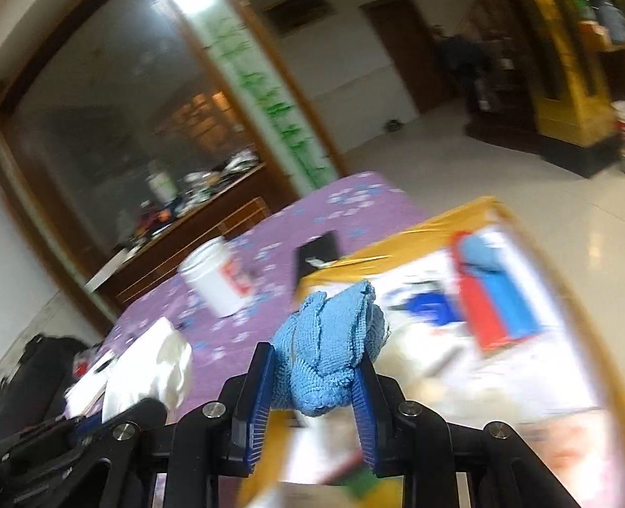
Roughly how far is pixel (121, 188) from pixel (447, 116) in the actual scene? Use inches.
152.7 inches.

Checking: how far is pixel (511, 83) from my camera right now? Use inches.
86.3 inches.

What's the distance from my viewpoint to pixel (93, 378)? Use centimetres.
55.1 centimetres.

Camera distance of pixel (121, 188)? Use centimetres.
138.9 centimetres.

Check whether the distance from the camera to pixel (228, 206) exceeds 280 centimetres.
No.

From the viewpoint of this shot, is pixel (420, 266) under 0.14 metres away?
No.

